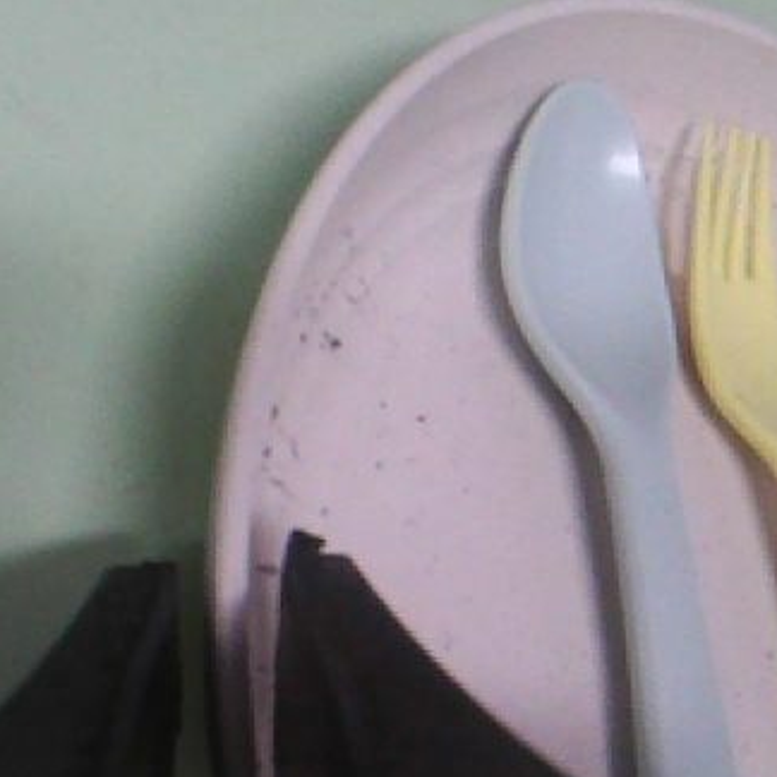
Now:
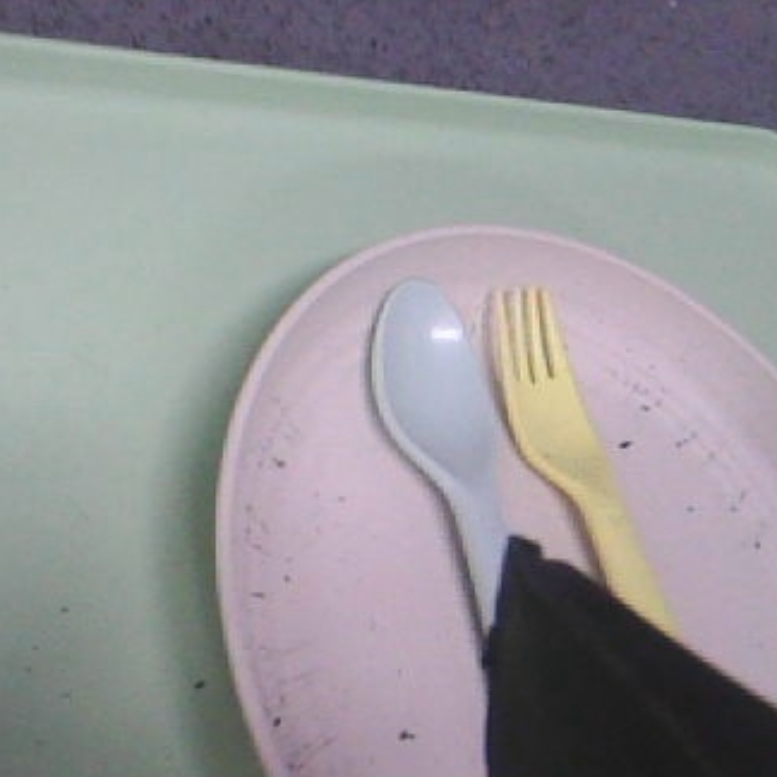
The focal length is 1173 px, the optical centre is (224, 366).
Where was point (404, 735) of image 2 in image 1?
out of view
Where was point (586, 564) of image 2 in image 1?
[769, 578]
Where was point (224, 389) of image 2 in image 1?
[256, 202]
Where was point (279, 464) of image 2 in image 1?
[332, 343]
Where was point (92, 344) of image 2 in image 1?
[40, 77]
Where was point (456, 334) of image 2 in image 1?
[637, 178]
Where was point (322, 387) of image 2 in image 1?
[420, 226]
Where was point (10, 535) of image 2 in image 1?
out of view
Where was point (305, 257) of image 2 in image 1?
[411, 18]
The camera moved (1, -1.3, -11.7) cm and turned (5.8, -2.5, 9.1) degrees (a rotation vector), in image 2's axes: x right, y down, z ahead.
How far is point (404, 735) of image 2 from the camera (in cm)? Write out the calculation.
In image 1: out of view, so can't triangulate
Depth ≈ 25.8 cm
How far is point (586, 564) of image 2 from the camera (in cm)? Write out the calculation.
In image 1: (769, 578)
Lens distortion: small
With the camera's turn undone = (769, 578) rotated by (-5.8, 2.5, -9.1) degrees = (882, 611)
Shift in x = 882 − 586 = 296 px
Pixels from centre = 882 − 224 = 658 px
Depth = (focal length × move right − pixels from centre × move ahead) ÷ shift = (1173 × 1 − 658 × (-11.7)) ÷ 296 = (1173 − (-7698.6)) ÷ 296 = 8871.6 ÷ 296 = 30.0 cm
